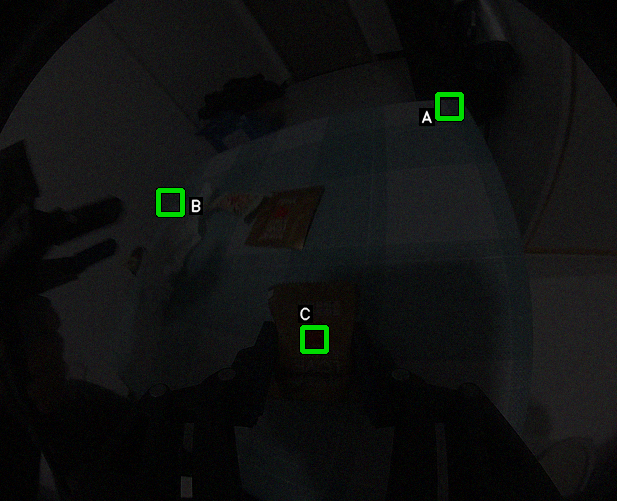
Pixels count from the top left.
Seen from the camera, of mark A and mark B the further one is mark B.
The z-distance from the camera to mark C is 10.6 cm.
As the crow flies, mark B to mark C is 114.4 cm.
